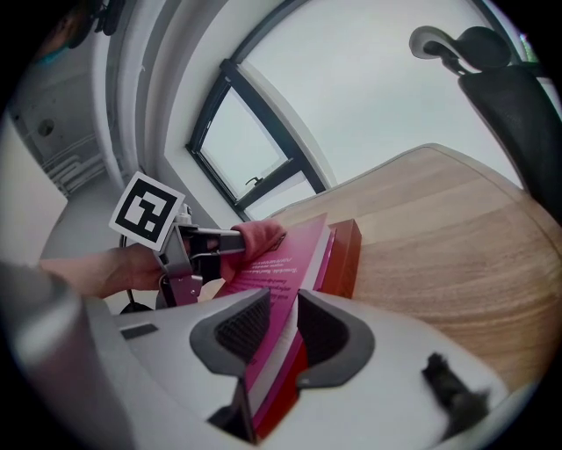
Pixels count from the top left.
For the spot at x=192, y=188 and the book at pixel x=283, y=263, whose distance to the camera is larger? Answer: The spot at x=192, y=188
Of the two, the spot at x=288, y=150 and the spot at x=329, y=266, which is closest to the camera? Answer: The spot at x=329, y=266
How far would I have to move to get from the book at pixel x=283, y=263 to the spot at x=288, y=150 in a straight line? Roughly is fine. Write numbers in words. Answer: Eight hundred five millimetres
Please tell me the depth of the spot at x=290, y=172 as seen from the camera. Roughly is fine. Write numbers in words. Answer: Nine hundred eleven millimetres
